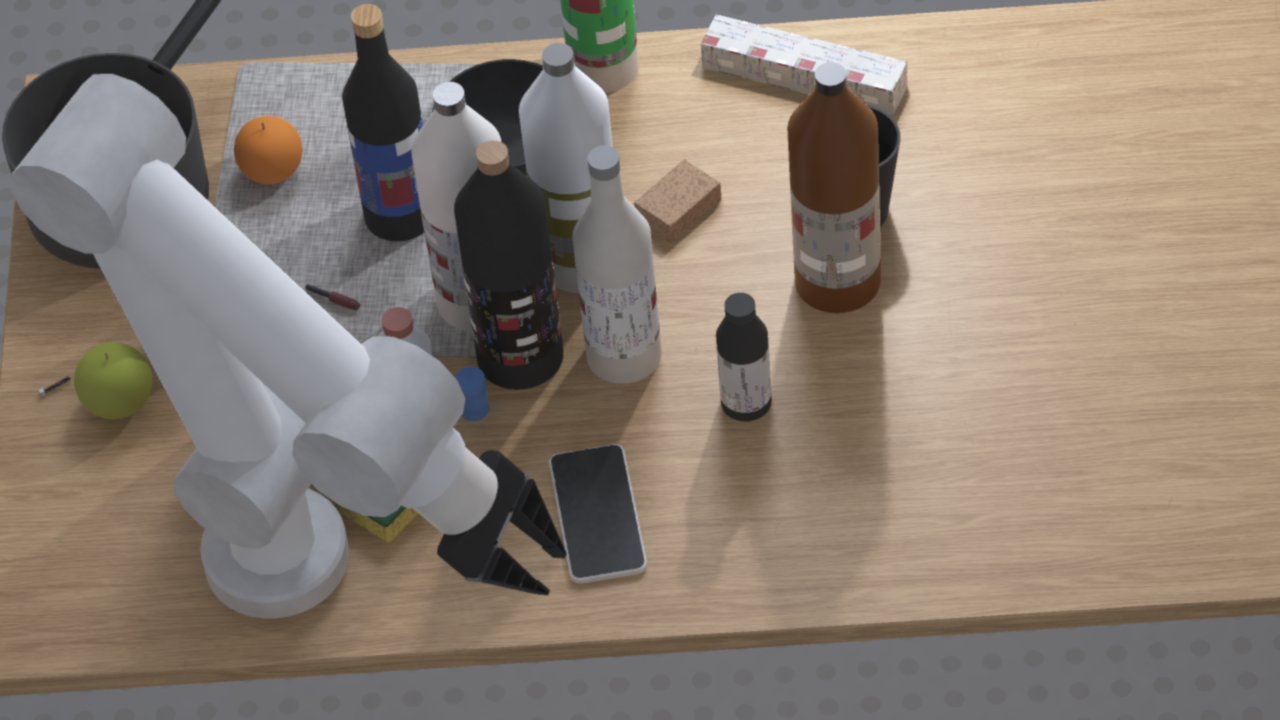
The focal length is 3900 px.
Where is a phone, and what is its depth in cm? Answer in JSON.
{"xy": [597, 514], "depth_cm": 379.3}
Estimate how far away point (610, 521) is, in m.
3.787
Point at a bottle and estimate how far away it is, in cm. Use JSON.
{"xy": [834, 195], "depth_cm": 379.5}
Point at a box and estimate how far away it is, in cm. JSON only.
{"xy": [679, 200], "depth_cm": 400.7}
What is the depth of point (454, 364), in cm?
392.9
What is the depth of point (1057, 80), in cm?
411.4
